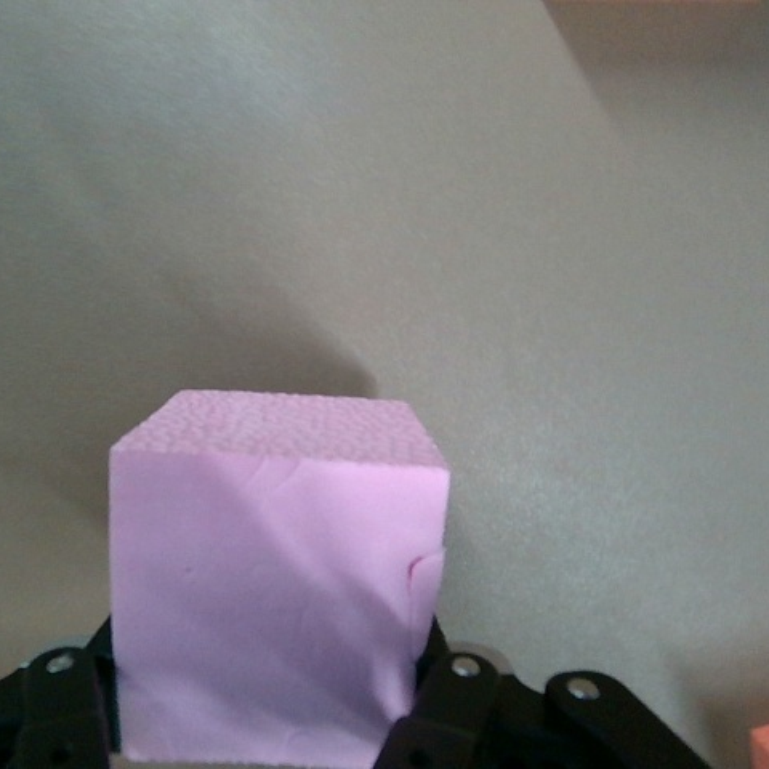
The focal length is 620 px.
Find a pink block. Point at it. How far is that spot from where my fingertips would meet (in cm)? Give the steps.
Where the fingertips would meet: at (280, 626), depth ~ 16.4 cm
Pink block: at (276, 519), depth ~ 11.1 cm
Ahead = object depth - fingertip depth = 11.1 - 16.4 = -5.3 cm
Right of the fingertips ~ 0.3 cm
Down from the fingertips ~ -3.9 cm
Straight-line distance = sqrt(ahead**2 + right**2 + down**2) = sqrt((-5.3)**2 + 0.3**2 + (-3.9)**2) = 6.6 cm
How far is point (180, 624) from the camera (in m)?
0.115
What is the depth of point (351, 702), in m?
0.118
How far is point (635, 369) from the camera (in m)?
0.183
